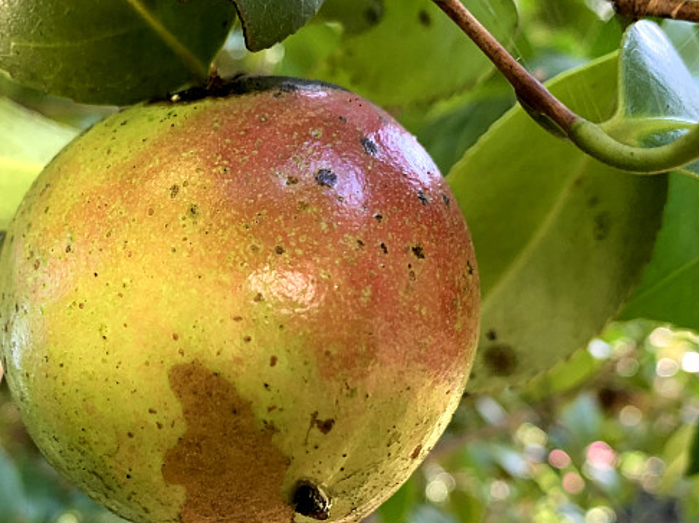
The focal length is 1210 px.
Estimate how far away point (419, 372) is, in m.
0.10
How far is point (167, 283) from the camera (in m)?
0.10
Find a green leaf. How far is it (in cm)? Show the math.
Pixel: (551, 234)
Opposite edges: (528, 378), (577, 71)
Size in pixels = √((577 - 528)² + (378 - 71)²) = 311 px
Physical size ≈ 3.6 cm
Distance from the camera = focal length × physical size / size in pixels = 1210 × 3.6 / 311 = 14.0 cm
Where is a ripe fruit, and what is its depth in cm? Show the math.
Pixel: (239, 312)
Opposite edges: (10, 385), (468, 239)
Size in pixels = √((468 - 10)² + (385 - 239)²) = 481 px
Physical size ≈ 4.1 cm
Distance from the camera = focal length × physical size / size in pixels = 1210 × 4.1 / 481 = 10.3 cm
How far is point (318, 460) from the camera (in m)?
0.10
